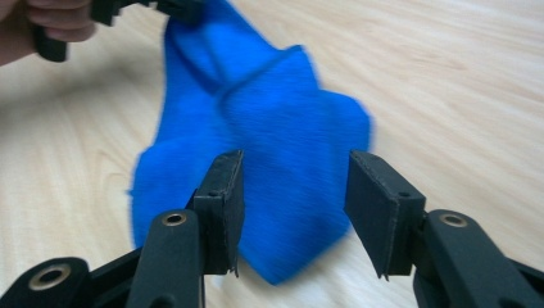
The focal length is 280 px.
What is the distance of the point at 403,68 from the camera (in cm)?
25.1

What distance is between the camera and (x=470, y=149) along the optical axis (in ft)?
0.614

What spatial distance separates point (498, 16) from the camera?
28.9 cm

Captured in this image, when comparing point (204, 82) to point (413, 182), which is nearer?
point (413, 182)

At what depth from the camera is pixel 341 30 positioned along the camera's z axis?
30.6 cm

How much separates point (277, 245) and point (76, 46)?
37.3 centimetres

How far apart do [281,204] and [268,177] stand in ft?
0.059

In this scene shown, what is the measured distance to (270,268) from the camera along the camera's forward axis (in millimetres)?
141

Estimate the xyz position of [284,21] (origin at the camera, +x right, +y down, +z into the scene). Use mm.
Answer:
(15, -159, 333)

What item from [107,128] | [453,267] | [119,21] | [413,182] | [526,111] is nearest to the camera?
[453,267]

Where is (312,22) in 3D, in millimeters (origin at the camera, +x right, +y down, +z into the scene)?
(48, -152, 323)

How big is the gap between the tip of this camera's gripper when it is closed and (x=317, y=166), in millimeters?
54

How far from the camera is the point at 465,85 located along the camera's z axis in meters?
0.228

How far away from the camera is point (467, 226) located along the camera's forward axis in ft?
0.210

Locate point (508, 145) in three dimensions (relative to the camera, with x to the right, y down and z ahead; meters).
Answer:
(0.159, -0.005, 0.186)

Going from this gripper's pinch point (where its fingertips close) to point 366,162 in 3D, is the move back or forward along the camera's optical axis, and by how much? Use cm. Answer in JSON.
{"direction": "back", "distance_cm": 1.9}

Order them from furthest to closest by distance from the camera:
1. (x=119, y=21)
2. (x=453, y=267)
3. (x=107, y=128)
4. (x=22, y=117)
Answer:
(x=119, y=21) → (x=22, y=117) → (x=107, y=128) → (x=453, y=267)

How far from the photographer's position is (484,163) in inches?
7.04

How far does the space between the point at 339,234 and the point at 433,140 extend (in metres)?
0.104

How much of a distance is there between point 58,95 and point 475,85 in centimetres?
39.1

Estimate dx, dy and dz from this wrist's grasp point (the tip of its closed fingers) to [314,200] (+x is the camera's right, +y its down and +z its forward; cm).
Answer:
(1.5, 1.9, 4.1)

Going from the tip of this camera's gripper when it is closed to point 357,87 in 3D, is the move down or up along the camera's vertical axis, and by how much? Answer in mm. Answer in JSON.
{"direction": "up", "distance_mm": 63}

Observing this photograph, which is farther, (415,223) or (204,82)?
(204,82)

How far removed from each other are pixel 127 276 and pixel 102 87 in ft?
0.913

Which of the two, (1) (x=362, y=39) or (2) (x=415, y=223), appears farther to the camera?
(1) (x=362, y=39)

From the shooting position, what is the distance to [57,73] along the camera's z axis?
313 mm

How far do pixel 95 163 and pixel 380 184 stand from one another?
21.7cm
